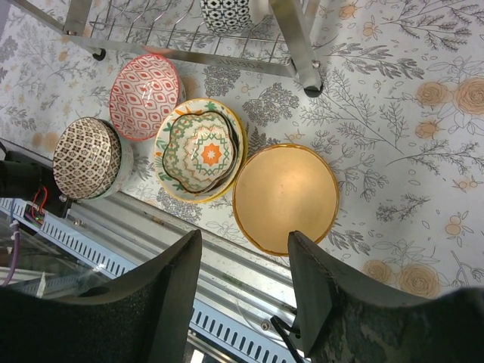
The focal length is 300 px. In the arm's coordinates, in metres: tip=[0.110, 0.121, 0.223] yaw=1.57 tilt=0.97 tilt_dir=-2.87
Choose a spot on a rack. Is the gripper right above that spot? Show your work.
Rack: at (169, 28)
Where the gripper would land: (312, 208)
Offset right in the picture ≈ -0.219 m
Offset up in the picture ≈ 0.277 m
Picture right, in the arm's axes = (cos(yaw), sin(yaw)) = (cos(1.57), sin(1.57)) = (0.001, 1.000)
Picture up, in the arm's axes = (-sin(yaw), cos(yaw)) = (-1.000, 0.001)
Move = offset right · picture right + offset up · picture up = -0.219 · (0.001, 1.000) + 0.277 · (-1.000, 0.001) = (-0.277, -0.219) m
Goal = tip + move = (0.110, 0.121) + (-0.277, -0.219) = (-0.167, -0.098) m
Length of the move = √((-0.277)² + (-0.219)²) = 0.353 m
Lined up (within 0.02 m)? 0.353 ≥ 0.02, so no
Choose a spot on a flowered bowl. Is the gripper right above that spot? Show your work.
Flowered bowl: at (197, 106)
Where the gripper would land: (312, 208)
Offset right in the picture ≈ -0.125 m
Offset up in the picture ≈ 0.122 m
Picture right, in the arm's axes = (cos(yaw), sin(yaw)) = (cos(1.57), sin(1.57)) = (0.001, 1.000)
Picture up, in the arm's axes = (-sin(yaw), cos(yaw)) = (-1.000, 0.001)
Move = offset right · picture right + offset up · picture up = -0.125 · (0.001, 1.000) + 0.122 · (-1.000, 0.001) = (-0.122, -0.125) m
Goal = tip + move = (0.110, 0.121) + (-0.122, -0.125) = (-0.012, -0.004) m
Length of the move = √((-0.122)² + (-0.125)²) = 0.175 m
Lined up (within 0.02 m)? 0.175 ≥ 0.02, so no
